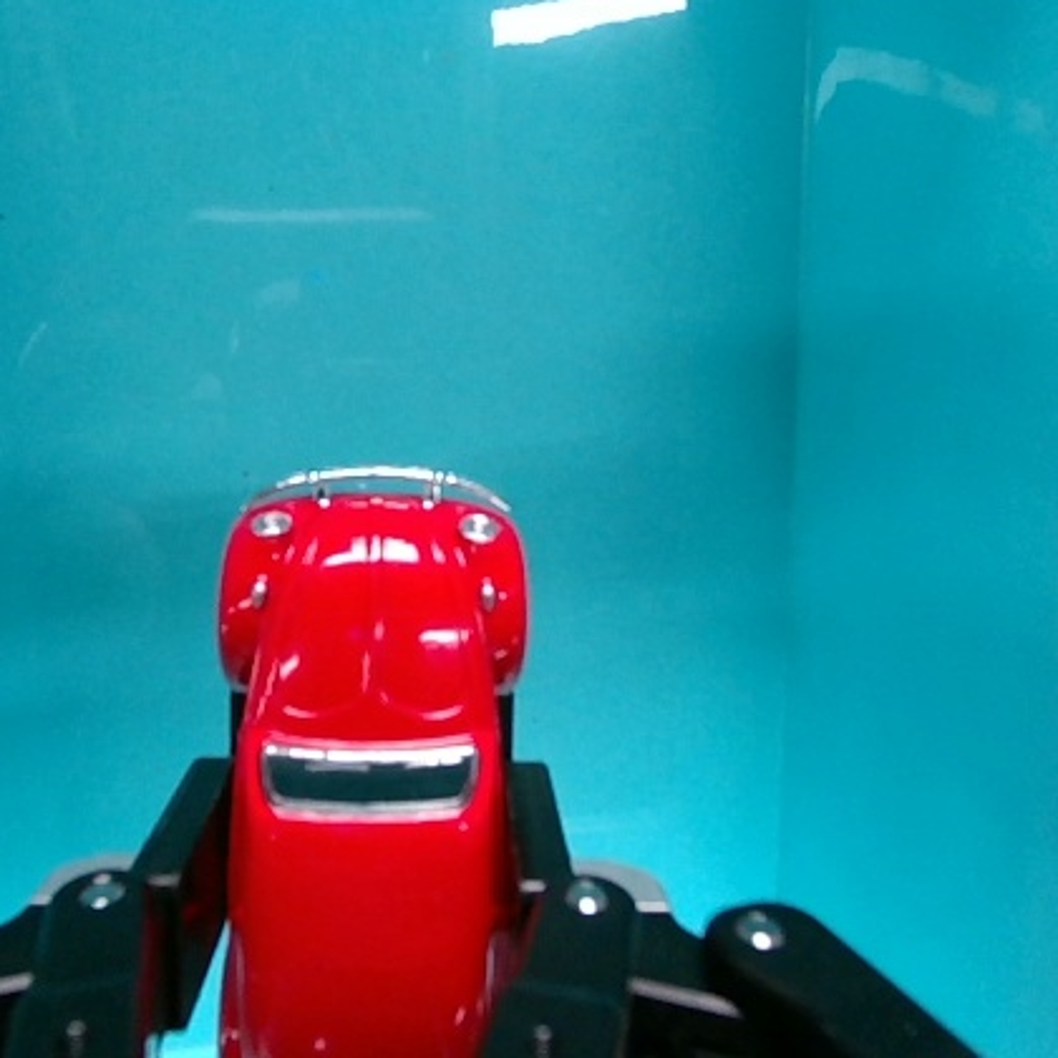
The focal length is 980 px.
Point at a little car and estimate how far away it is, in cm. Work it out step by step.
Pixel: (374, 593)
Edges: (235, 763), (505, 763)
Span in pixels = 505 - 235 = 270 px
Real span ≈ 3.5 cm
Distance from the camera = focal length * real span / span in pixels = 980 * 3.5 / 270 = 12.7 cm
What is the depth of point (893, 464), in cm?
20.2
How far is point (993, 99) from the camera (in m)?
0.165
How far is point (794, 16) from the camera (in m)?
0.214
